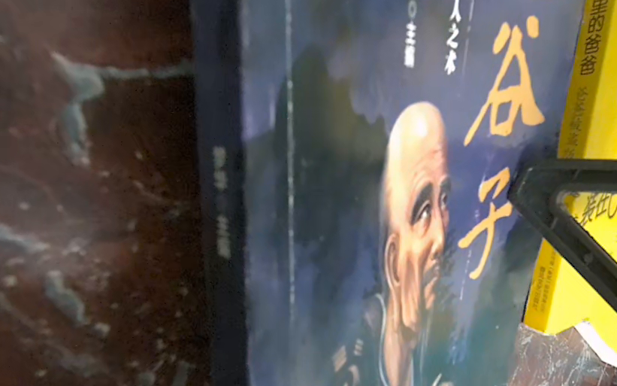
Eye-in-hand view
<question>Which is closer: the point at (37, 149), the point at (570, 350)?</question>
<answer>The point at (37, 149) is closer to the camera.</answer>
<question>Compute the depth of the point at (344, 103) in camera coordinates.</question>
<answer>Around 3.7 inches.</answer>
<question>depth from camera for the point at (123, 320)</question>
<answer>3.7 inches, roughly.</answer>
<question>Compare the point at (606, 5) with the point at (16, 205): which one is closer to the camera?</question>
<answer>The point at (16, 205), I think.</answer>
